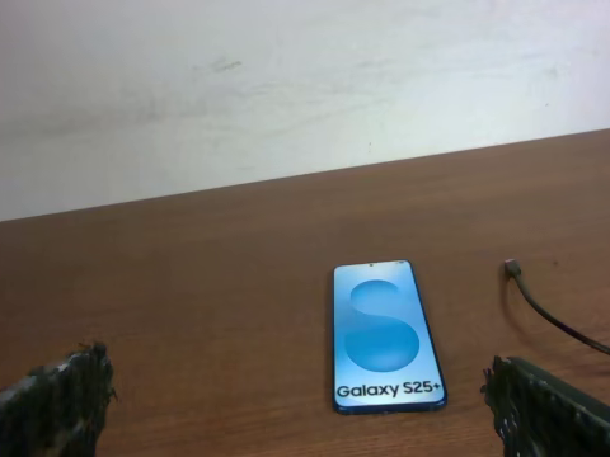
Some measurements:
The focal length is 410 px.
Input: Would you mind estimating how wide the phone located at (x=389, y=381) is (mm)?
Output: Around 75 mm across.
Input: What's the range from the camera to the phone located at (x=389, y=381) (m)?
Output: Somewhere near 0.286 m.
